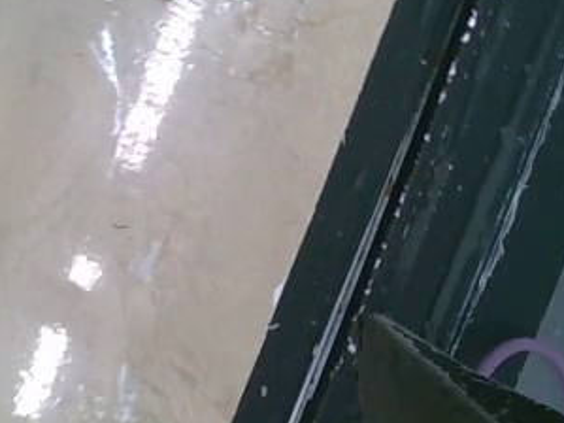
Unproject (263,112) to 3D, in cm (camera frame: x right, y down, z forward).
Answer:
(-0.9, -4.5, 33.8)

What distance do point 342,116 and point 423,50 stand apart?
54 millimetres

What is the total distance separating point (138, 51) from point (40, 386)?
152mm

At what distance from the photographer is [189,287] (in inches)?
13.23

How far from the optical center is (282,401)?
1.206ft

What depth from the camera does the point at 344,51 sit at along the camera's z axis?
35.1 cm

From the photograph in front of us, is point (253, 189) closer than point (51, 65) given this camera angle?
No

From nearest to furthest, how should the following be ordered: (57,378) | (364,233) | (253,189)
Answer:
1. (57,378)
2. (253,189)
3. (364,233)

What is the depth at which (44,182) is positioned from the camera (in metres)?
0.301

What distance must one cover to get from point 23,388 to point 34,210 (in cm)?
7.8

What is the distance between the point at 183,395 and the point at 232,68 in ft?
0.500

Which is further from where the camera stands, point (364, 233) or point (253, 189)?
point (364, 233)

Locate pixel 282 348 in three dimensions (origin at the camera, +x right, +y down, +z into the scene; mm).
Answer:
(-1, 66, 362)

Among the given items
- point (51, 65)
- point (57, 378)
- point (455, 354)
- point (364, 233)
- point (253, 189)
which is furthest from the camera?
point (455, 354)

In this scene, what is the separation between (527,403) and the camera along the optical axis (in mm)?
103

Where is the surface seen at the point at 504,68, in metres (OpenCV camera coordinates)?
(0.111, -0.072, 0.386)

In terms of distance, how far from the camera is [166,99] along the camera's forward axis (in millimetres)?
318

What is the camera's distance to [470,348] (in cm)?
39.9

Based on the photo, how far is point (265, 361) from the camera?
1.176 feet

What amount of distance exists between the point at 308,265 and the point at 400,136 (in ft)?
0.257

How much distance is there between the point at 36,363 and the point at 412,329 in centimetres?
18.8

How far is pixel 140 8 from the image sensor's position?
0.307 m

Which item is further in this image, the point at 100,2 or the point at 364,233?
the point at 364,233
